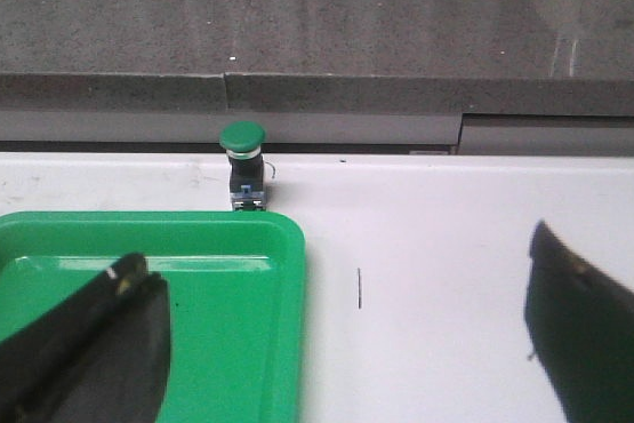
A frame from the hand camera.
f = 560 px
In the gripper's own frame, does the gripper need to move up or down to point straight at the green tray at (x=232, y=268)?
Down.
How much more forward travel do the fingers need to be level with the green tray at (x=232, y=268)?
~28.4 centimetres.
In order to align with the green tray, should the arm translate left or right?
Left.
